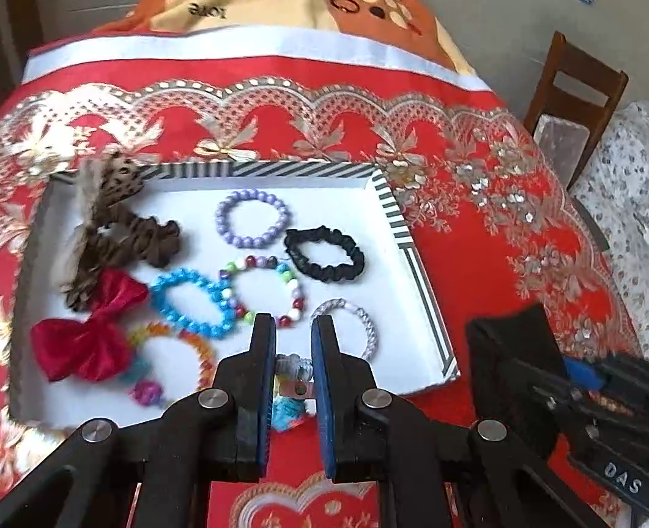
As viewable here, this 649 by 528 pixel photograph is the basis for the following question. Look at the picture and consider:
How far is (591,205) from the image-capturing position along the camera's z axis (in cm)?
114.1

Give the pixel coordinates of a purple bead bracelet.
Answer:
(251,218)

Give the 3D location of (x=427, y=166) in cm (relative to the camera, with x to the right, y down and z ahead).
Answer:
(13.3, -12.1, 45.7)

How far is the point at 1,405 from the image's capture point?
0.640 ft

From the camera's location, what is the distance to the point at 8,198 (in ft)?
0.931

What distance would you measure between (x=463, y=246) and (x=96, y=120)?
1.421 ft

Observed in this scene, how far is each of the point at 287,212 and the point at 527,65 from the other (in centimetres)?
100.5

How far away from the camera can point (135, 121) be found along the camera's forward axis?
0.355 metres

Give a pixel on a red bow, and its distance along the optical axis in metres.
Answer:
(88, 335), 0.225 metres

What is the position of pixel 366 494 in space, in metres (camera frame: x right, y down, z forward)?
(0.035, 0.171, 0.242)

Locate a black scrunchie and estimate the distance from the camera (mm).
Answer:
(325,254), 343 mm

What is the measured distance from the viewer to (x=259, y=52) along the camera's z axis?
41.4 cm

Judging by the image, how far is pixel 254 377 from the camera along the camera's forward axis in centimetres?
8.7

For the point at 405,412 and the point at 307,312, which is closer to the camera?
the point at 405,412

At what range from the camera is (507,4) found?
717mm

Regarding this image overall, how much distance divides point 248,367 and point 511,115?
2.068 ft

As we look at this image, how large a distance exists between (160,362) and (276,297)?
108 millimetres

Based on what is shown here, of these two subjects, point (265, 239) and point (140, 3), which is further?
point (140, 3)

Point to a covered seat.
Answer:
(645, 217)

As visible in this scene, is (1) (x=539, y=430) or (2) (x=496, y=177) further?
(2) (x=496, y=177)

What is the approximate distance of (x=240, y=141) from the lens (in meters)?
0.395

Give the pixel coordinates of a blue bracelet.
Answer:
(190, 303)

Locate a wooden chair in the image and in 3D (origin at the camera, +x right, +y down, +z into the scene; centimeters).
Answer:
[577, 101], at (78.1, -46.6, 87.5)
